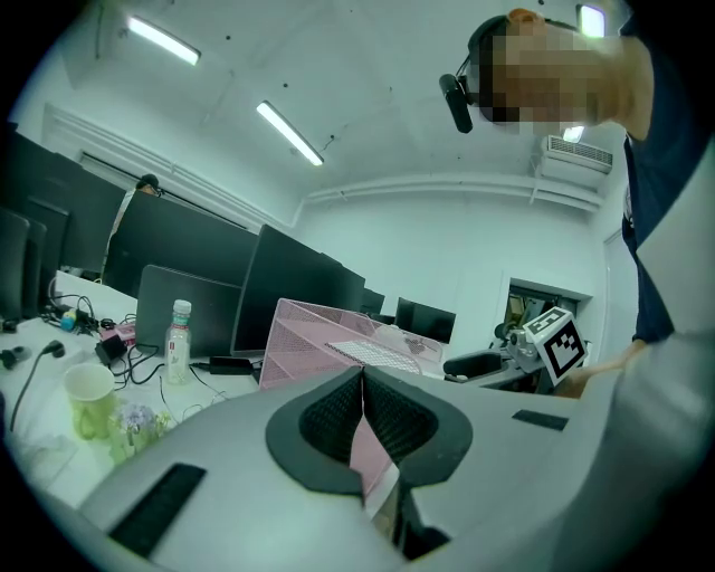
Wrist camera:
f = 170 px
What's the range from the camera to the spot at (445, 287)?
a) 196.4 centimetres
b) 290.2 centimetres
a
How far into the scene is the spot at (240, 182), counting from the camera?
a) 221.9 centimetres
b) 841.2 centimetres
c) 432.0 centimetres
a
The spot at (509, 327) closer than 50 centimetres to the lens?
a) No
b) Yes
a
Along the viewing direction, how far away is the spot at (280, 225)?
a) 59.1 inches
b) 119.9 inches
b
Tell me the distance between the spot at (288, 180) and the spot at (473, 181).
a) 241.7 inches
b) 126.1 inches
b
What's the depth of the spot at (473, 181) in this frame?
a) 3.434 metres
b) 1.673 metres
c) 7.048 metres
b
